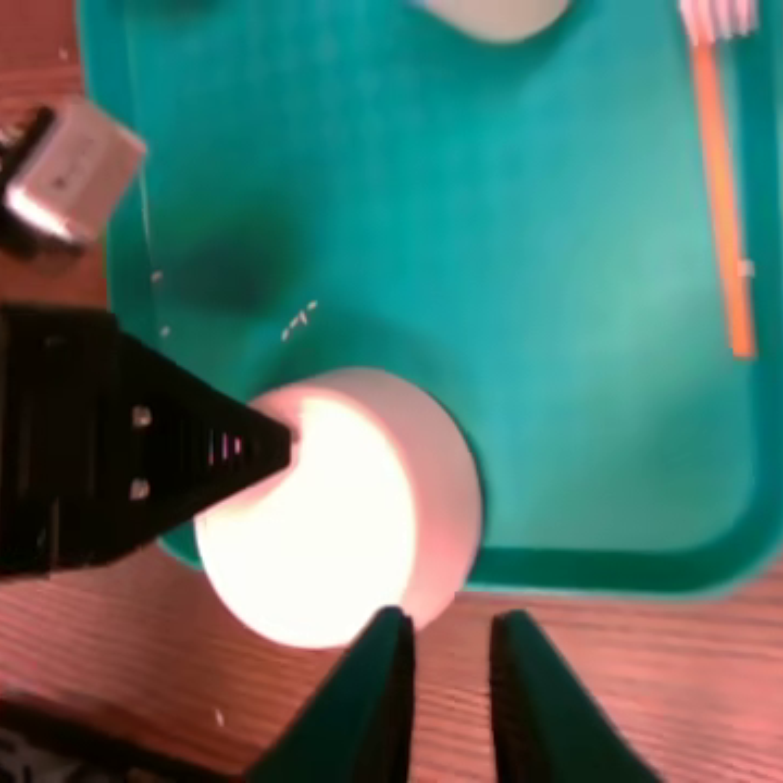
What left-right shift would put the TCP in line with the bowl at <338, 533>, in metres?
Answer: Left: 0.041 m.
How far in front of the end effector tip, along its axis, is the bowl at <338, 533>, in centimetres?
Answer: 14.1 cm.
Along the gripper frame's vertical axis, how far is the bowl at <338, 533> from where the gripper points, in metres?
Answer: Down: 0.085 m.
